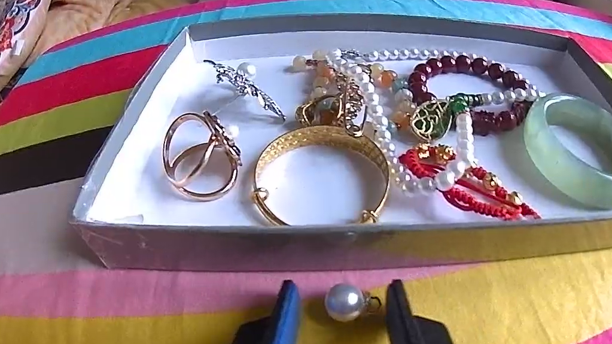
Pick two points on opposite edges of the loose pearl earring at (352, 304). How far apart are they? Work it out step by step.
Real span ≈ 1.3 cm
Endpoints: (340, 283), (359, 317)
Span in pixels = √((359 - 340)² + (317 - 283)²) = 39 px
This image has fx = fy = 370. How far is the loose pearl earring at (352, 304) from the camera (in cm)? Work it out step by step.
Depth = focal length × real span / span in pixels = 370 × 1.3 / 39 = 12.3 cm
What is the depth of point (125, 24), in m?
0.314
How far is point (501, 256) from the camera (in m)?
0.139
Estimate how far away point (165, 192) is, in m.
0.161
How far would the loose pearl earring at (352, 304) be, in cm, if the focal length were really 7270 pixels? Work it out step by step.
Depth = focal length × real span / span in pixels = 7270 × 1.3 / 39 = 242.3 cm
